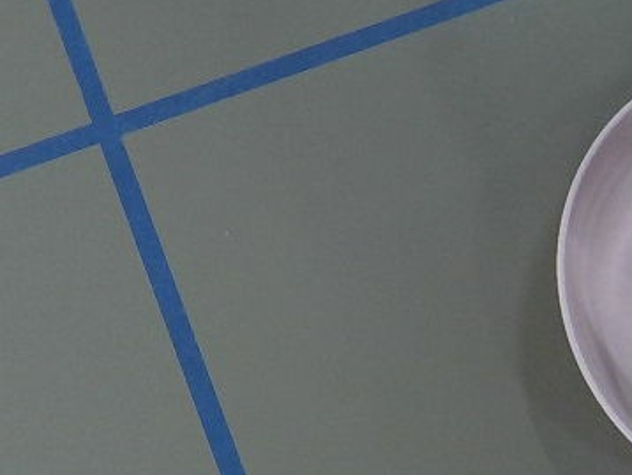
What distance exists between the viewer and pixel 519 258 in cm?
36.2

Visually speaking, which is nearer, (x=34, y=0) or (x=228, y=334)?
(x=228, y=334)

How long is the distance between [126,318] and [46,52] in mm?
127

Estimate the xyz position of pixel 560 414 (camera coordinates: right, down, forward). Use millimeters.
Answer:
(107, 77, 348)

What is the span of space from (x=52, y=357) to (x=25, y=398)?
0.79 inches

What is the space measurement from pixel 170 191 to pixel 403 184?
104 millimetres

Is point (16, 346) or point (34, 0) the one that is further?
point (34, 0)

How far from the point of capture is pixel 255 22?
15.25 inches

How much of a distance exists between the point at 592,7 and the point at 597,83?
0.037 m

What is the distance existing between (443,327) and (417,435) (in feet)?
0.159

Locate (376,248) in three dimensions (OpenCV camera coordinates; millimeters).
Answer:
(27, 5, 365)

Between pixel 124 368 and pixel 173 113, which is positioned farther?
pixel 173 113

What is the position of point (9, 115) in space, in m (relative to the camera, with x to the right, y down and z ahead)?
(-0.136, -0.054, 0.379)

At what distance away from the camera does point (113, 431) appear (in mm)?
349

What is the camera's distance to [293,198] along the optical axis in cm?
37.0

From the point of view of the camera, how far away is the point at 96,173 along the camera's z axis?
0.373 meters

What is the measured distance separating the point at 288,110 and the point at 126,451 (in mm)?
166

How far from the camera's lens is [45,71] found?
38.3 centimetres

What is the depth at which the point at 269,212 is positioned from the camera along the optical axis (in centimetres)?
36.9

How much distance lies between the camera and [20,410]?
1.152 feet

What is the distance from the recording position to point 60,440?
1.143 feet
